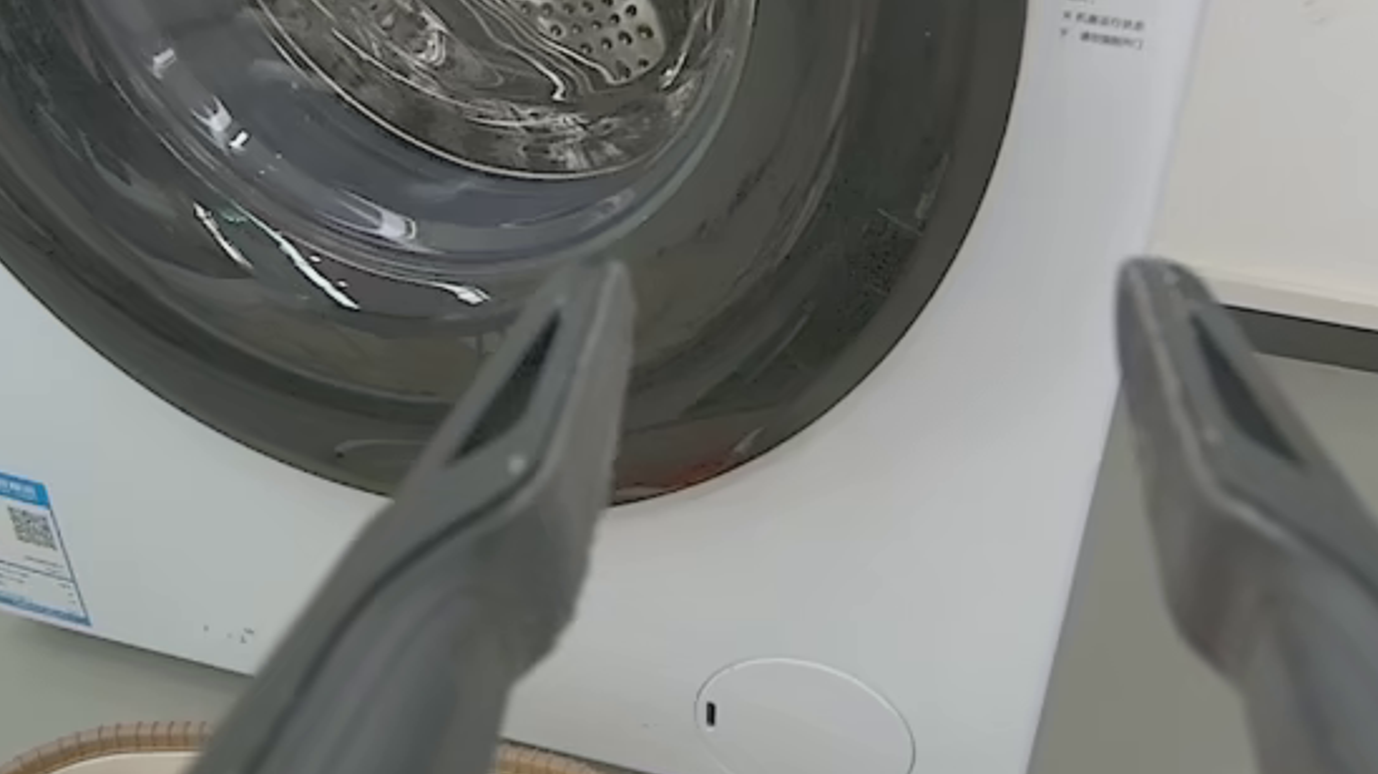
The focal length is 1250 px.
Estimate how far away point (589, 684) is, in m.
0.643
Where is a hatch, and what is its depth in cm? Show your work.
Position in the image: (805, 732)
Edges: (696, 704), (911, 767)
Span in pixels = sqrt((911 - 696)^2 + (767 - 704)^2) = 224 px
True span: about 11.3 cm
Depth = focal length * true span / span in pixels = 1250 * 11.3 / 224 = 63.1 cm
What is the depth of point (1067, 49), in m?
0.437
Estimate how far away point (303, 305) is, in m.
0.541
